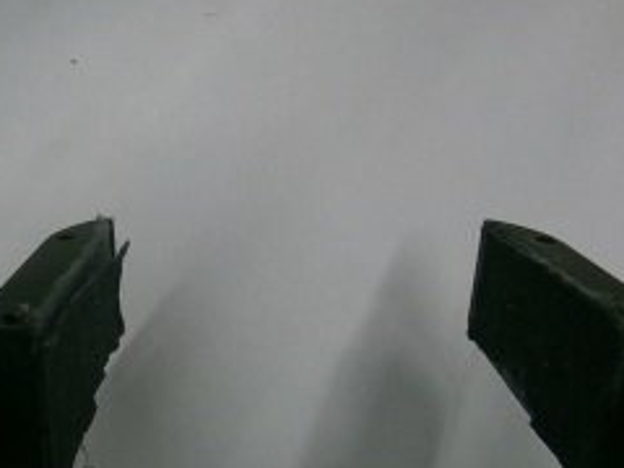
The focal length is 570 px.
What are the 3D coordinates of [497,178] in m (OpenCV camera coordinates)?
(0.049, -0.015, 0.156)

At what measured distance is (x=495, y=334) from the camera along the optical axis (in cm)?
9.5

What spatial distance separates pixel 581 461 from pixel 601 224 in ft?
0.30

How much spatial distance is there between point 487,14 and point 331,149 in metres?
0.09

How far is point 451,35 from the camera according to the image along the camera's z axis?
187mm

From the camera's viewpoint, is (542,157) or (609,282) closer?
(609,282)

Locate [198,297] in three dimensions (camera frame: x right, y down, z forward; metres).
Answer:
(-0.025, 0.014, 0.121)

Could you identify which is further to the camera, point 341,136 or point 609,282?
point 341,136

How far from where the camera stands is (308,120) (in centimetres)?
15.5

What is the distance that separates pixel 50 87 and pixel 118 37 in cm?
2.7

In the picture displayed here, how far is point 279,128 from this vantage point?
0.15 m

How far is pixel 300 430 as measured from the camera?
4.34 inches

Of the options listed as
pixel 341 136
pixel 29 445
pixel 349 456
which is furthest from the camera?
pixel 341 136

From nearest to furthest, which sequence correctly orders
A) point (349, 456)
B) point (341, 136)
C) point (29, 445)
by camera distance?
1. point (29, 445)
2. point (349, 456)
3. point (341, 136)

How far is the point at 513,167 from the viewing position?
15.9cm

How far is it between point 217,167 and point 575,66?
0.12 meters

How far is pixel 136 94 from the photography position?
5.89 inches

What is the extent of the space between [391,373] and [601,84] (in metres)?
0.12

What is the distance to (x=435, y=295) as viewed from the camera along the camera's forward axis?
0.13m

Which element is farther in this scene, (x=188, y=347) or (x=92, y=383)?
(x=188, y=347)

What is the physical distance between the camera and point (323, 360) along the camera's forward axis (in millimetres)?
119

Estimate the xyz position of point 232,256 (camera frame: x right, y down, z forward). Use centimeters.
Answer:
(-1.8, 0.5, 12.8)

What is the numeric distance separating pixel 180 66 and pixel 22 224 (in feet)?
0.21
